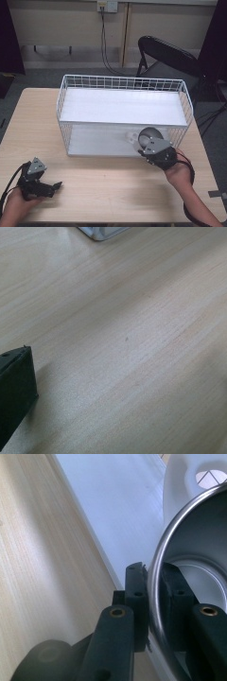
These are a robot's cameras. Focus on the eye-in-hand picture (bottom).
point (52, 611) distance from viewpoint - 17 cm.
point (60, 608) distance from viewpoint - 18 cm.
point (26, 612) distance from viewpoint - 17 cm.
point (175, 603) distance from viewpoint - 7 cm.
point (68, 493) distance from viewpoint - 24 cm.
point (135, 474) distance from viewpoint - 26 cm.
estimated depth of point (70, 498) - 23 cm.
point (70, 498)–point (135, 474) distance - 9 cm.
